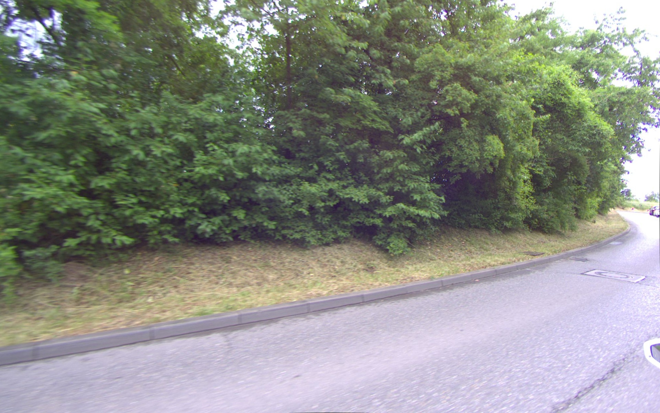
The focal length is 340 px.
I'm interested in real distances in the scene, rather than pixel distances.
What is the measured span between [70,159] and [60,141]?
28cm

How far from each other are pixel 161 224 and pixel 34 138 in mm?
2298

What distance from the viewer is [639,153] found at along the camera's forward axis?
18263 millimetres

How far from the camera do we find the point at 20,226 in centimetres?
481

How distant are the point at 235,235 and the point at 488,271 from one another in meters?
5.65

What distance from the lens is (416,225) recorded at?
9.26m

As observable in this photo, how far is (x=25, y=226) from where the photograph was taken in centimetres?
494

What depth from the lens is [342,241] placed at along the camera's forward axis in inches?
321

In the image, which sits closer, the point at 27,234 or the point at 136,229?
the point at 27,234

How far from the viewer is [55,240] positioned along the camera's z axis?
5411mm

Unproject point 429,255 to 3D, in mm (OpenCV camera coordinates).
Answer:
(2519, 1149, 8803)

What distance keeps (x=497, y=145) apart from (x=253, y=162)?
5973 mm

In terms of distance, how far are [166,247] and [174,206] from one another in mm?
826

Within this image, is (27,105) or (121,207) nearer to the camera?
(27,105)

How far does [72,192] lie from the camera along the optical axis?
497 cm

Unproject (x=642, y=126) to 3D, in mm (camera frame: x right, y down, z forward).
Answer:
(15561, -3985, 16963)

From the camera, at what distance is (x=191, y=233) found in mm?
6674

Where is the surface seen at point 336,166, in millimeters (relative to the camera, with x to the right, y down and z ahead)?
(89, -1045, 8584)

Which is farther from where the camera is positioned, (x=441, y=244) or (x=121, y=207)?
(x=441, y=244)

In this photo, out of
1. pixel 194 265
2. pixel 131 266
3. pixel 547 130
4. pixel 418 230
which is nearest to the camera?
pixel 131 266

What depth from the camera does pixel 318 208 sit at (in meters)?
7.76

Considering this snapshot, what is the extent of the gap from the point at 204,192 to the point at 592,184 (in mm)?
22649

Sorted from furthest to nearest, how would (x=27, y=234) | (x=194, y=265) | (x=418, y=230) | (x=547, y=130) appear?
(x=547, y=130)
(x=418, y=230)
(x=194, y=265)
(x=27, y=234)
